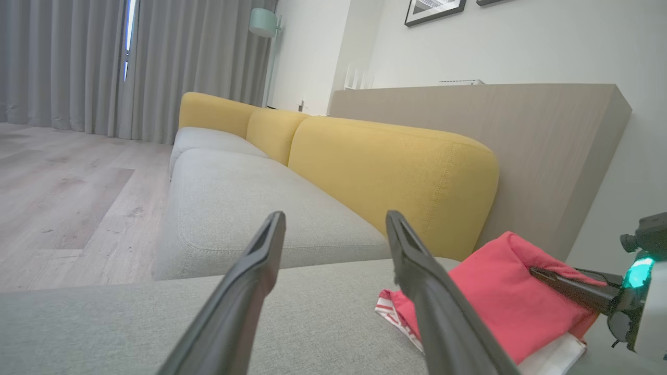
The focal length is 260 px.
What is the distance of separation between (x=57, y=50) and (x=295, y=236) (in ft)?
11.51

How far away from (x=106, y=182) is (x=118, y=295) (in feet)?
5.47

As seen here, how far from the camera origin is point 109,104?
2630 mm

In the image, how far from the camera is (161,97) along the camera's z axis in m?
2.85

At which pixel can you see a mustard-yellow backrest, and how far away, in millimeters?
(396,172), 805 millimeters

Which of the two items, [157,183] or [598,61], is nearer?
[598,61]

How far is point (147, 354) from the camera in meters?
0.20

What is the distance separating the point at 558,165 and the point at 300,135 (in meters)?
1.19

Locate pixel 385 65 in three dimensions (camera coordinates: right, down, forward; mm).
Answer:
(361, -924, 1747)

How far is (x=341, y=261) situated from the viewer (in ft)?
2.02

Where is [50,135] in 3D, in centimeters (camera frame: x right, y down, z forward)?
(-260.2, -57.9, 219.6)

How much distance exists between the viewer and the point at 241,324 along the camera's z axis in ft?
0.21

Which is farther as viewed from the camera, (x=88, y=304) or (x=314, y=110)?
(x=314, y=110)

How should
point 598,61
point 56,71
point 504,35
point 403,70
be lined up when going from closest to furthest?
point 598,61 < point 504,35 < point 403,70 < point 56,71

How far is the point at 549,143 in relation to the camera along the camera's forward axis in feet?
2.40

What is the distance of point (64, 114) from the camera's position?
2493mm

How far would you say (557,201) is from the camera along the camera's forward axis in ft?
2.31

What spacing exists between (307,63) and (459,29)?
1322 mm
